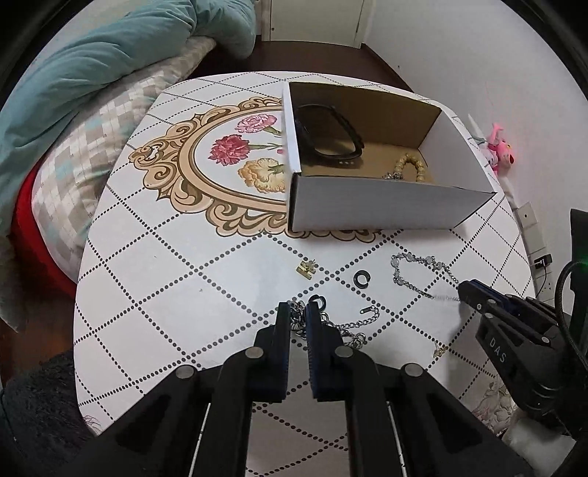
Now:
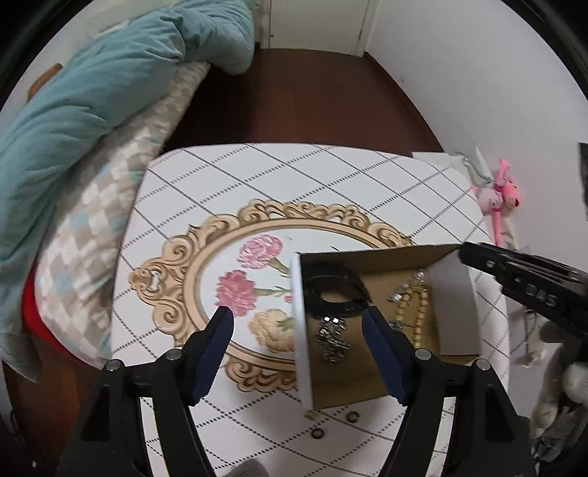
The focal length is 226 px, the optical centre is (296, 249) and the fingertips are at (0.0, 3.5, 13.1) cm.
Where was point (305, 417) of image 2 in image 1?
[299, 271]
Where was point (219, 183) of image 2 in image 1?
[224, 91]
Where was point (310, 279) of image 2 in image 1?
[300, 108]
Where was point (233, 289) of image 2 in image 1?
[228, 146]
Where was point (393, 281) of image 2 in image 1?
[387, 149]
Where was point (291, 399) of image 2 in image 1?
[280, 245]
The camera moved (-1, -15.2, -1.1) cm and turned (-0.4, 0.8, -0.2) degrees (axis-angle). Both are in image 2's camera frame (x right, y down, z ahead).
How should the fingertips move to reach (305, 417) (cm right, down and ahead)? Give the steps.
Match in image 1: (299, 271)
Lens distortion: too large to triangulate
Depth ~ 18.1 cm
Right of the camera ~ 1.0 cm
Down from the camera ~ 16.9 cm
Offset = (right, down, depth) - fingertips = (1.0, 16.9, 18.1) - (0.0, 3.5, 13.1) = (1.0, 13.4, 5.0) cm
Between the fingers? no
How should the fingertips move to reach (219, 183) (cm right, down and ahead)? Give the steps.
Match in image 1: (224, 91)
Lens distortion: too large to triangulate
Depth ~ 26.9 cm
Right of the camera ~ -9.8 cm
Down from the camera ~ -8.5 cm
Offset = (right, down, depth) - fingertips = (-9.8, -8.5, 26.9) - (0.0, 3.5, 13.1) = (-9.8, -12.0, 13.8) cm
Between the fingers? no
